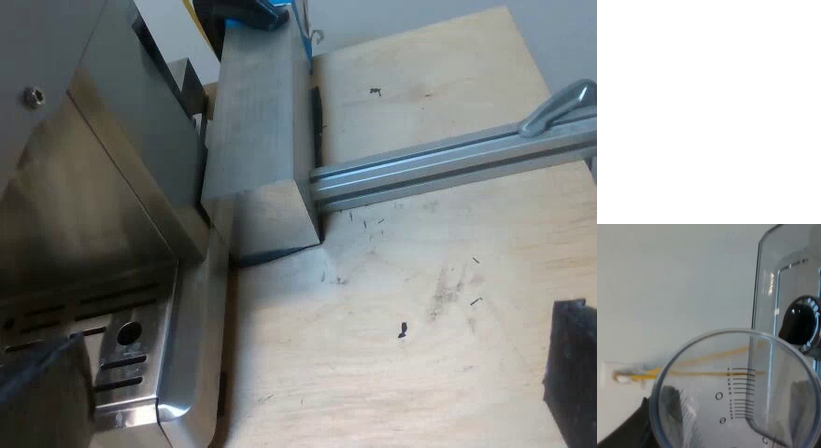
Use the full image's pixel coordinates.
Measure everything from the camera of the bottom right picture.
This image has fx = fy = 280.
The depth at the spot at pixel [682, 313] is 35 in.
Depth-wise, of the spot at pixel [672, 269] and the spot at pixel [796, 408], the nearer is the spot at pixel [796, 408].
In the real scene, the spot at pixel [667, 397] and the spot at pixel [682, 313] are separated by 31 in, point to point.
A string stretched from the spot at pixel [671, 316] to the spot at pixel [672, 269] would measure 5 in.
From where the picture was taken, the spot at pixel [739, 262] is about 35 in away.
The Euclidean distance from the spot at pixel [796, 408] to the spot at pixel [670, 310] measures 31 in.
The spot at pixel [670, 310] and the spot at pixel [667, 397] differ in depth, and the closer of them is the spot at pixel [667, 397].
